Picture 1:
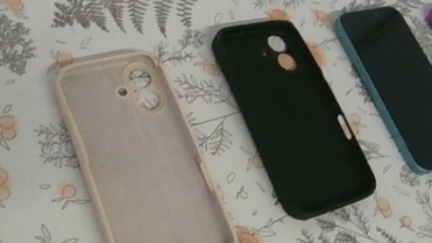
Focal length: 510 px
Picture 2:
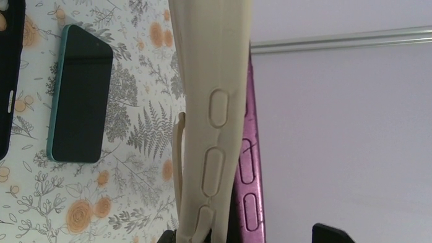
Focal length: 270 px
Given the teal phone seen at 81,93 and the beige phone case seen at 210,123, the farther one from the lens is the teal phone.
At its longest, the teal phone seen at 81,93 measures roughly 146 mm.
